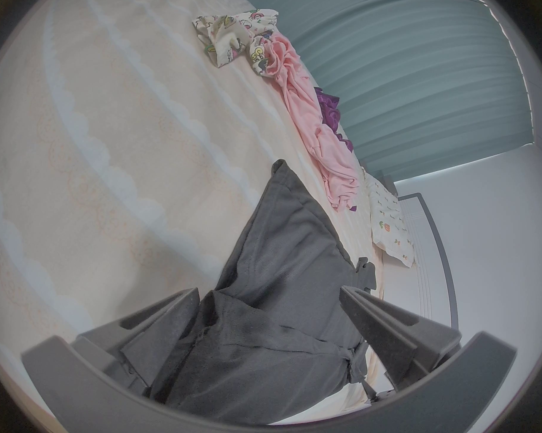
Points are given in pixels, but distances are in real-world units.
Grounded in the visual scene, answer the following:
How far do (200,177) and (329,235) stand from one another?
0.709 ft

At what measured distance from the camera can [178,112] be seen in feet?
0.343

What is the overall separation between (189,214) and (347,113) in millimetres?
1555

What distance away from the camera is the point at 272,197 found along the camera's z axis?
0.540 feet

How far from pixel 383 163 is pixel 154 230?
1.828m

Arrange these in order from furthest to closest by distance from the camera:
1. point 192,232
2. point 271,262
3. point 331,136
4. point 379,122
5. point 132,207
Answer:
point 379,122, point 331,136, point 271,262, point 192,232, point 132,207

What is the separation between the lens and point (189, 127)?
111 mm

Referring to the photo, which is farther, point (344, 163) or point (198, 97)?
point (344, 163)

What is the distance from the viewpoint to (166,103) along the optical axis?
0.096 meters

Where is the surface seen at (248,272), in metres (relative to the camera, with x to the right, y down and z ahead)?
(-0.019, 0.048, 0.127)

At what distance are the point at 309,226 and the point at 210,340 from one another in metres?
0.173

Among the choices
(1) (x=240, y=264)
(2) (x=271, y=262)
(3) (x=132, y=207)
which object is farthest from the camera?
(2) (x=271, y=262)

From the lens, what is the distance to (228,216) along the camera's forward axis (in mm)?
127

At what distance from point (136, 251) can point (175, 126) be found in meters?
0.099

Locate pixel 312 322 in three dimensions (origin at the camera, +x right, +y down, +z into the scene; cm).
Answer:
(5.6, 14.3, 18.0)

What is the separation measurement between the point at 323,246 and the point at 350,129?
1463 millimetres

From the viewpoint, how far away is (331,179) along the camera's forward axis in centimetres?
31.6

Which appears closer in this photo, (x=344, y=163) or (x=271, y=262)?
(x=271, y=262)

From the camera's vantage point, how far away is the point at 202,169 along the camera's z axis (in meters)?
0.116

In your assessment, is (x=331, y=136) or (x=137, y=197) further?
(x=331, y=136)

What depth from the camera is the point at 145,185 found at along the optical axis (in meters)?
0.082

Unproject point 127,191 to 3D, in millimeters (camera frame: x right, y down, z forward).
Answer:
(-89, -16, 73)

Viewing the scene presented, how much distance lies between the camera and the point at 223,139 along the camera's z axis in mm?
137
